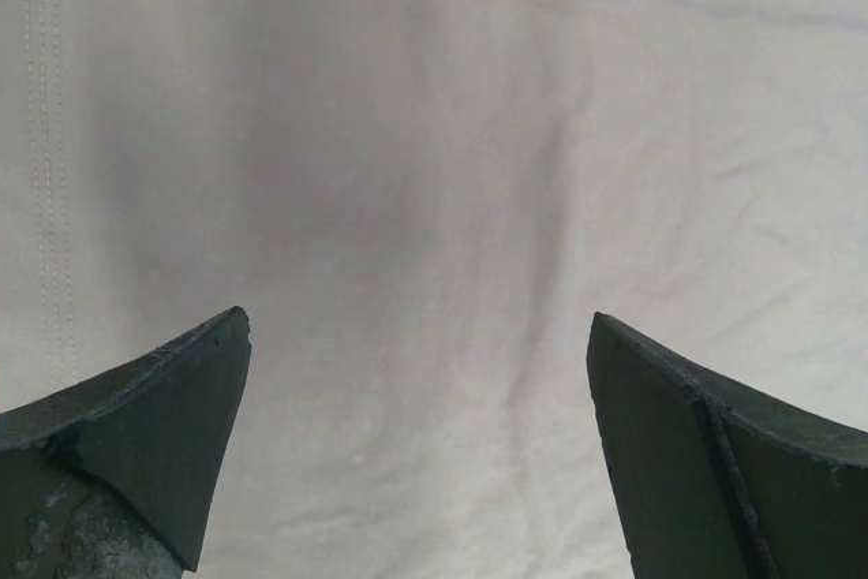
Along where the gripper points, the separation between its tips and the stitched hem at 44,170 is 4.1 cm.
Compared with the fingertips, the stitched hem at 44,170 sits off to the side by 10.4 cm left.
